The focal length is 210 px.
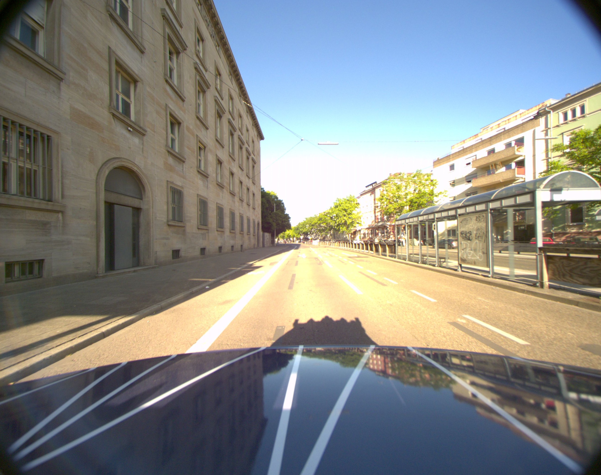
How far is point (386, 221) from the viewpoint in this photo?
51.1m

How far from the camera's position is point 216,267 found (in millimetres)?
12224

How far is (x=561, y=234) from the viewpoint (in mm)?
23097

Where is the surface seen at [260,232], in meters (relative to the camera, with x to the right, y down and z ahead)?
(-7.30, -1.25, 36.90)

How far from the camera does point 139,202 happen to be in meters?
10.0

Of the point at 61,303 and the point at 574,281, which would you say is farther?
the point at 61,303

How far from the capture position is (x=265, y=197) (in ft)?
167

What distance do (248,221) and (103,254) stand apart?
20.8 metres

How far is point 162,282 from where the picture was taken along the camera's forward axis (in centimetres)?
805

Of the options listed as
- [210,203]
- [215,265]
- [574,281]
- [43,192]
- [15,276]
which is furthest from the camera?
[210,203]

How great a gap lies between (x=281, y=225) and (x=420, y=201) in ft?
108

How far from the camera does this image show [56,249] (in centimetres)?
637

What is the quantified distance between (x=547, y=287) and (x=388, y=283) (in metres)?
4.25

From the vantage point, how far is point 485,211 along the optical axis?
701 cm

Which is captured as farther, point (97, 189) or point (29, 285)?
point (97, 189)

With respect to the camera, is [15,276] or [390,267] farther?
[390,267]

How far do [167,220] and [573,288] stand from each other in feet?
50.0

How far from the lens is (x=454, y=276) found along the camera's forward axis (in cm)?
799

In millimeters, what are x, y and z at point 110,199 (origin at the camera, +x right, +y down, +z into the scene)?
(-7655, -1625, 8426)

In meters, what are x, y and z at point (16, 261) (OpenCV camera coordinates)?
(-7.41, 0.55, 5.48)

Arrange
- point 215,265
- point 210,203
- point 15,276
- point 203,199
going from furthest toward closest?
point 210,203 > point 203,199 > point 215,265 > point 15,276

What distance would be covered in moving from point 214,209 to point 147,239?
26.6 feet

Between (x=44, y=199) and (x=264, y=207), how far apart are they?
1644 inches
